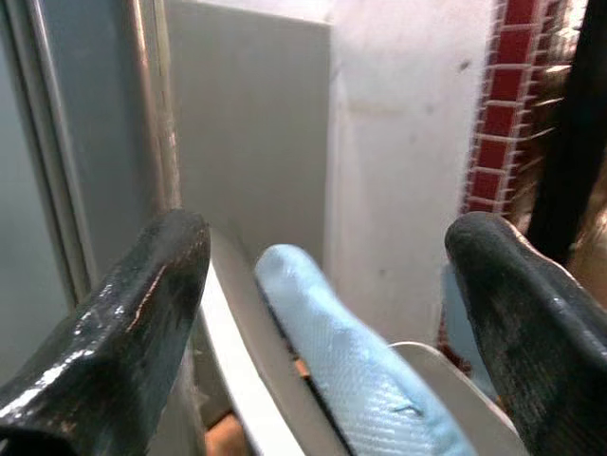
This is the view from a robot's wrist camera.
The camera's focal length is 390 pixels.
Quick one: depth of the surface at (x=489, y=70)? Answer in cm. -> The depth is 56.9 cm.
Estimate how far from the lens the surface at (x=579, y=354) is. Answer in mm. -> It's about 58 mm away.
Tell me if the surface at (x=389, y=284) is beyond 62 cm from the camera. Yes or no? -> yes
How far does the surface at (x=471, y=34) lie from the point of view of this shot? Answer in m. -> 0.595 m from the camera.
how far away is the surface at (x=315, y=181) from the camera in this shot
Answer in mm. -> Around 852 mm.
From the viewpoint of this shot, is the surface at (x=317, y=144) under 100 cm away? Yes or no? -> yes
